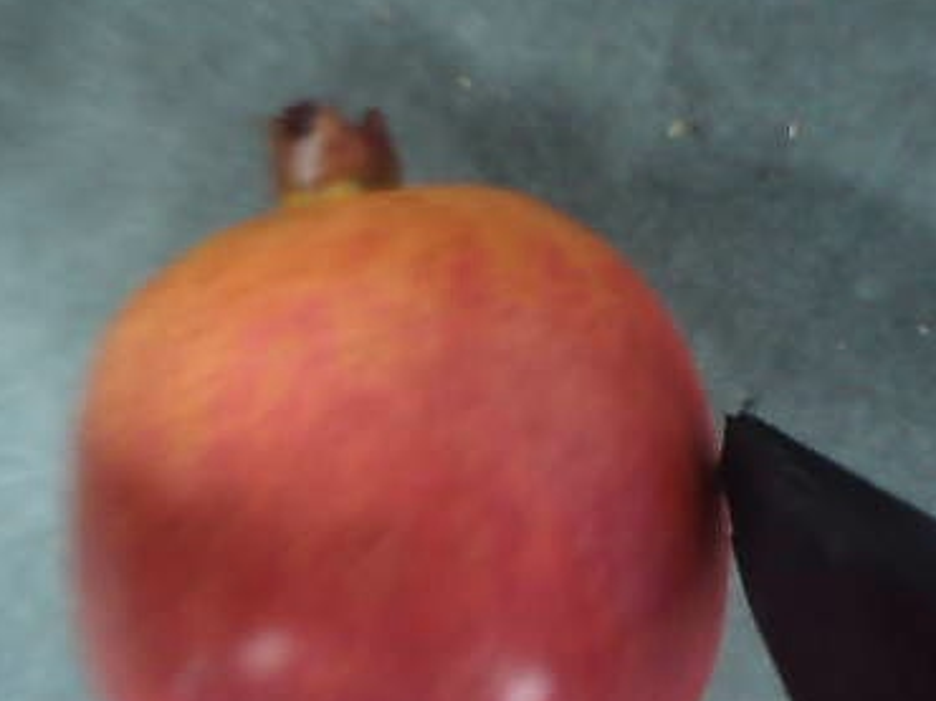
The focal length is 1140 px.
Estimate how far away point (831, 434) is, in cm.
16.4
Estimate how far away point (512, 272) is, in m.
0.12
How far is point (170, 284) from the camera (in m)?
0.13
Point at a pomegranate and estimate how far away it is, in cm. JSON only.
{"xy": [400, 514], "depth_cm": 10.2}
